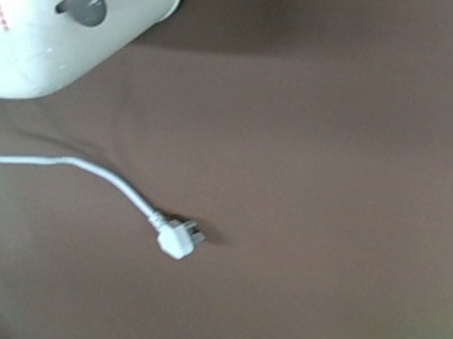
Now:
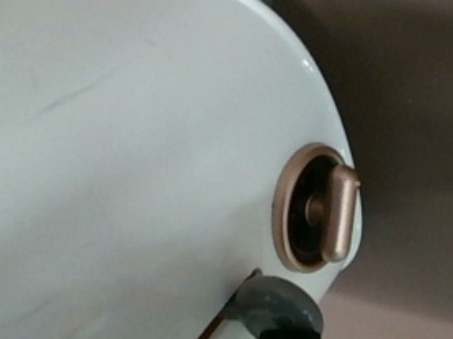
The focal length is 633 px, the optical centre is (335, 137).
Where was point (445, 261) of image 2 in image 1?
[224, 10]
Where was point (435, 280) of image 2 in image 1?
[220, 25]
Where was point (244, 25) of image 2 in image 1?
out of view
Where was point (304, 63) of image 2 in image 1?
out of view
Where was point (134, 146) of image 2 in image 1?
out of view
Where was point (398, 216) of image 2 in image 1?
out of view
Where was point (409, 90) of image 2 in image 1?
out of view
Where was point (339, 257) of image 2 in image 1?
out of view
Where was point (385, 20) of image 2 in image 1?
out of view
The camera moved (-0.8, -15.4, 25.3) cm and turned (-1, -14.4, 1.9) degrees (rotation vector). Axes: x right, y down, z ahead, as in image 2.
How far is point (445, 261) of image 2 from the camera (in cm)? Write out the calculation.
Same point in image 1: (224, 10)
Lens distortion: small
Corrected for the turn = (224, 10) rotated by (1, 14.4, -1.9) degrees = (380, 1)
Disparity in y = 1 - 261 = -260 px
Pixels from centre = 1 - 137 = -136 px
Depth = (focal length * move down - pixels from centre * move ahead) / disparity = (633 * (-15.4) - (-136) * 25.3) / (-260) = (-9748.2 - (-3440.8)) / (-260) = -6307.4 / (-260) = 24.3 cm
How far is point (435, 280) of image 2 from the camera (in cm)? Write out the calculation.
Same point in image 1: (220, 25)
Lens distortion: small
Corrected for the turn = (220, 25) rotated by (1, 14.4, -1.9) degrees = (376, 16)
Disparity in y = 16 - 280 = -264 px
Pixels from centre = 16 - 137 = -121 px
Depth = (focal length * move down - pixels from centre * move ahead) / disparity = (633 * (-15.4) - (-121) * 25.3) / (-264) = (-9748.2 - (-3061.3)) / (-264) = -6686.9 / (-264) = 25.3 cm
